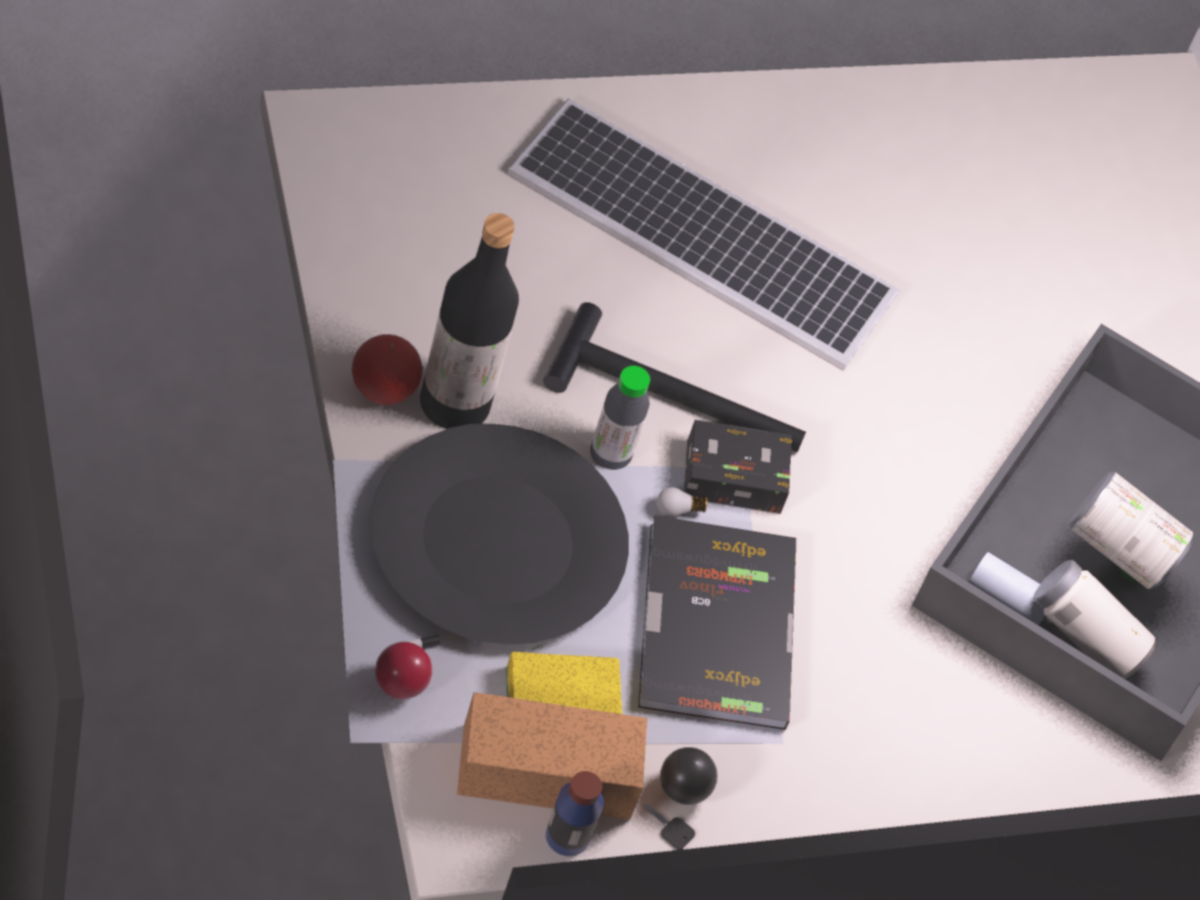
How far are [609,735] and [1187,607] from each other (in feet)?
2.247

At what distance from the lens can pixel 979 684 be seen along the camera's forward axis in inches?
130.46

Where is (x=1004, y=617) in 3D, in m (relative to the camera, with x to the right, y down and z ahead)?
(0.411, 0.170, 3.282)

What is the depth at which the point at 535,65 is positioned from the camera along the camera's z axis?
459.7cm

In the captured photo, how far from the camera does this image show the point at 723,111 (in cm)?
369.2

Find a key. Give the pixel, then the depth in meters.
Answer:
(673, 829), 3.151 meters

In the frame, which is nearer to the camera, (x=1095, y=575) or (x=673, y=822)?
(x=673, y=822)

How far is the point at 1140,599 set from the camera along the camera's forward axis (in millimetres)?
3407

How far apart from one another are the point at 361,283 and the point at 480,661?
1.563 ft

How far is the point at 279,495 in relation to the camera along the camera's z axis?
13.484ft

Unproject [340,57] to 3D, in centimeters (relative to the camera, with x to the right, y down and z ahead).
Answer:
(-36.4, -55.1, 454.0)

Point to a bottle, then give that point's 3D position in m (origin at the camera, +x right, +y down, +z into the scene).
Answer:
[621,420], at (0.022, -0.030, 3.309)

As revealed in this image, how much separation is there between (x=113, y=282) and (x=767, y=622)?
1.319 m

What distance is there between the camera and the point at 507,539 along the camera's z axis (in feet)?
10.840

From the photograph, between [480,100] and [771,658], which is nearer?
[771,658]

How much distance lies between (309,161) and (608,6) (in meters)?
1.236

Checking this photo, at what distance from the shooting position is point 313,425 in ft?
13.713

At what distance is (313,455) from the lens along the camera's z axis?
4154 millimetres

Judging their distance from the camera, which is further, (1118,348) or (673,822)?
(1118,348)
